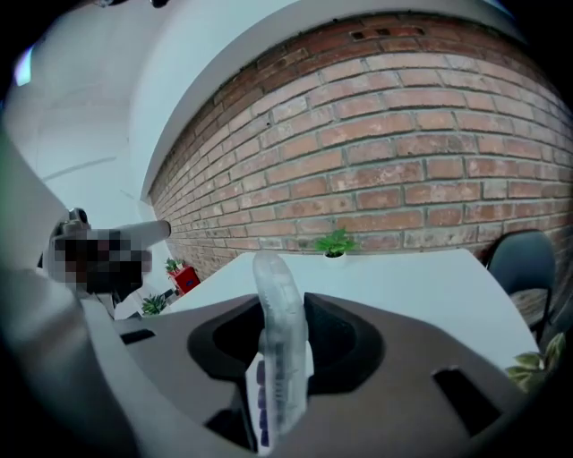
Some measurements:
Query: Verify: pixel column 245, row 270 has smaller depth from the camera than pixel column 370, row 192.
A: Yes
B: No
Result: B
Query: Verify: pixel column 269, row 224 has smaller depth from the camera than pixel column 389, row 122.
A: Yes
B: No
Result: B
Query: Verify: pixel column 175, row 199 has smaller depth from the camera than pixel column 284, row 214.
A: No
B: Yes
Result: A
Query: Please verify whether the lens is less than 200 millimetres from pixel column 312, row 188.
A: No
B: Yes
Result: A
